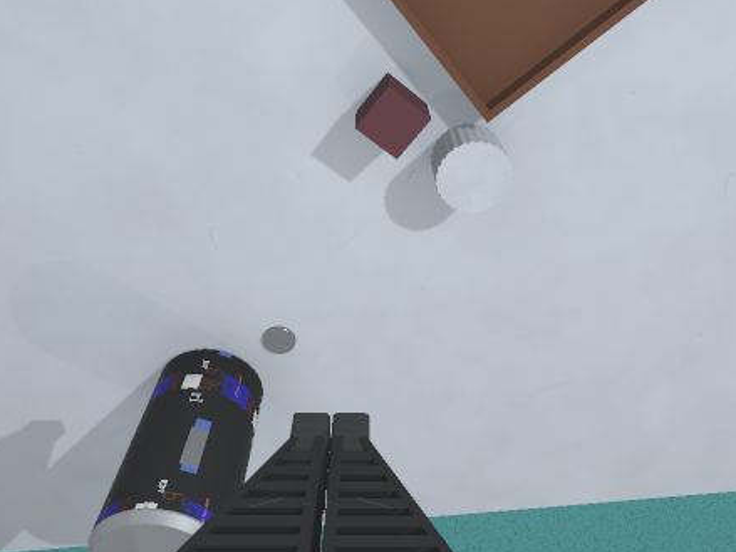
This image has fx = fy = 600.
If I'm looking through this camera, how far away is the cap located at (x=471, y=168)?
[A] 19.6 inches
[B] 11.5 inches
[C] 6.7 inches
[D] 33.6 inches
B
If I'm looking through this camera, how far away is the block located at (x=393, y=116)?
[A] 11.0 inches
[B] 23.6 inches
A
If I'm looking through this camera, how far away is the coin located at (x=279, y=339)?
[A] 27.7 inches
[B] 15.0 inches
B
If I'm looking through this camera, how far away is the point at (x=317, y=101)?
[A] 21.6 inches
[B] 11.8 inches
B
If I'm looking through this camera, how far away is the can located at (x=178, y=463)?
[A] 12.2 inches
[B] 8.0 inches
A
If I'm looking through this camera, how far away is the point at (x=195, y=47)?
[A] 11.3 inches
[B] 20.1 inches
A
